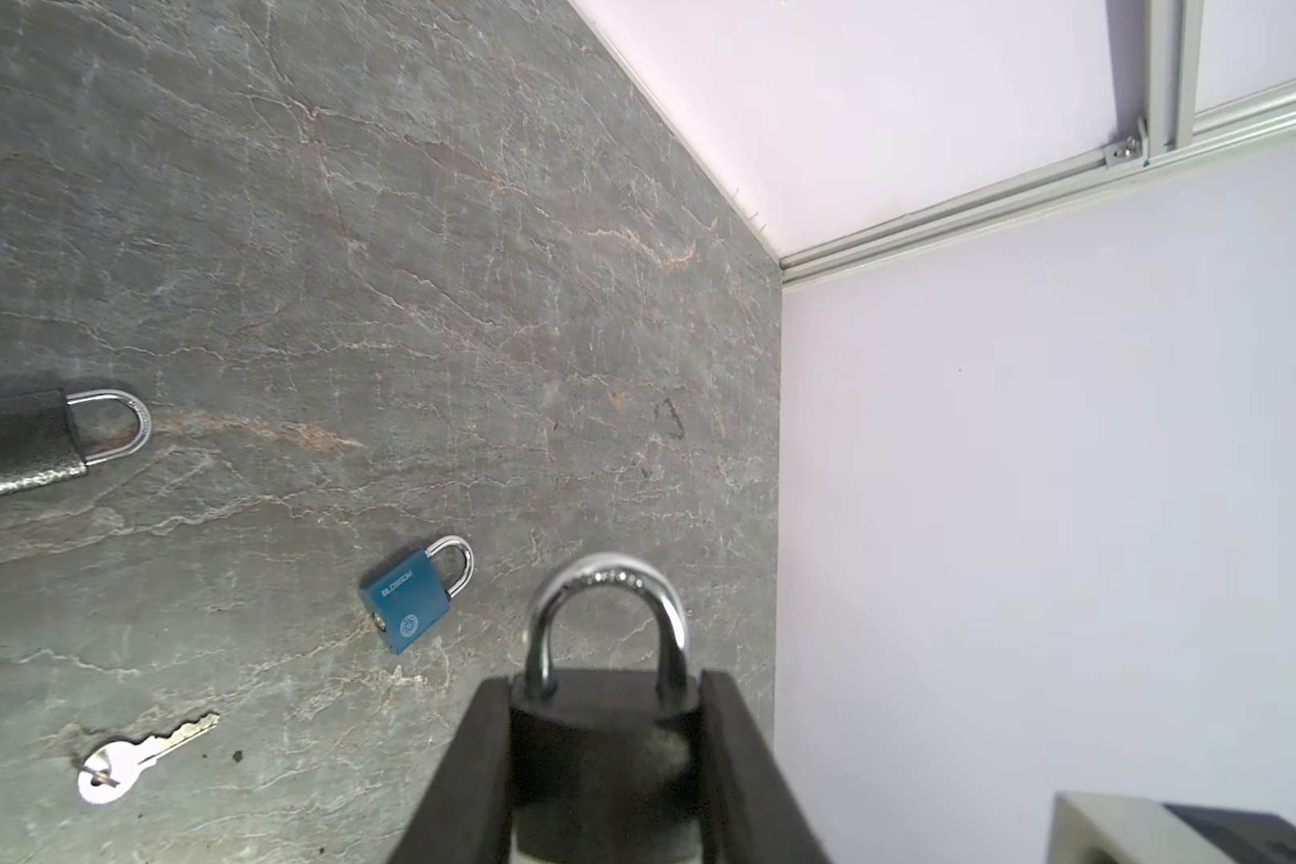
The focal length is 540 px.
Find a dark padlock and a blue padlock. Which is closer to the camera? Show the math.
Dark padlock: pixel (602, 729), depth ≈ 7.8 cm
Blue padlock: pixel (404, 596), depth ≈ 27.8 cm
Comparison: 7.8 < 27.8
Answer: dark padlock
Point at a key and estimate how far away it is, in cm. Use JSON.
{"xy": [110, 773], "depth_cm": 20.0}
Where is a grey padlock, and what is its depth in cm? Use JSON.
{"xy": [18, 432], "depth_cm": 18.7}
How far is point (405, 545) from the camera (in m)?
0.298
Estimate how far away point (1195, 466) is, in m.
0.479
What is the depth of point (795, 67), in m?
0.545
